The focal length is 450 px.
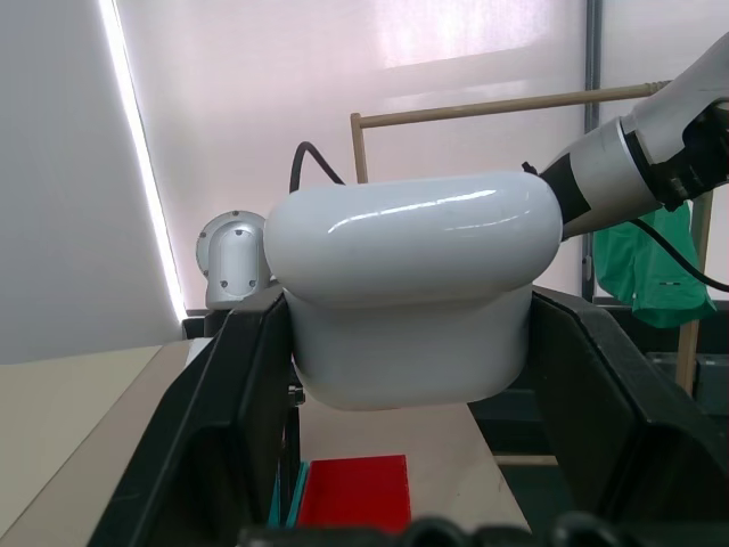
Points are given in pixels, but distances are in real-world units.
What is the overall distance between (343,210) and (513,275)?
31mm

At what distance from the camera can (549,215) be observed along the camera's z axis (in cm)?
7.5

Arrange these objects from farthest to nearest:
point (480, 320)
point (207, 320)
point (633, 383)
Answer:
point (207, 320)
point (480, 320)
point (633, 383)

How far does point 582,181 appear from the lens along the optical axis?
11.90 inches

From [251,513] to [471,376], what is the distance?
48mm

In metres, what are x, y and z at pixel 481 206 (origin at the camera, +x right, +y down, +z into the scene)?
(0.019, -0.011, 0.075)

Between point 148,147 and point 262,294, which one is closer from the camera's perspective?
point 262,294

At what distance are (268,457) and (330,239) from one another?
37 mm

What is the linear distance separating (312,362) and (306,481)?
0.850 feet

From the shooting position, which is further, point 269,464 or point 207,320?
point 207,320

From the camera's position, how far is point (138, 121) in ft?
3.983

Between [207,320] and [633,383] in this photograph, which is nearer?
[633,383]

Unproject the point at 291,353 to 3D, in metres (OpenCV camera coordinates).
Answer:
(-0.015, 0.016, 0.094)

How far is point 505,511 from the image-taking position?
0.304 meters

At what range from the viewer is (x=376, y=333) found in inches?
3.49

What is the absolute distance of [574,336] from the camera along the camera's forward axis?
0.245 feet

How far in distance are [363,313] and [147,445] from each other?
0.042 meters

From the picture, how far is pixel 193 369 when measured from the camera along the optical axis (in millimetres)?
69

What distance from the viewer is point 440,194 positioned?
0.251ft

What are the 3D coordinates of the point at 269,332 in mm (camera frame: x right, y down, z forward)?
(-17, 10, 80)

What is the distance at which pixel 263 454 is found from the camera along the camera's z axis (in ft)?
0.231

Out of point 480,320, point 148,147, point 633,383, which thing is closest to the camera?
point 633,383

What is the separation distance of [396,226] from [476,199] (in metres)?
0.014
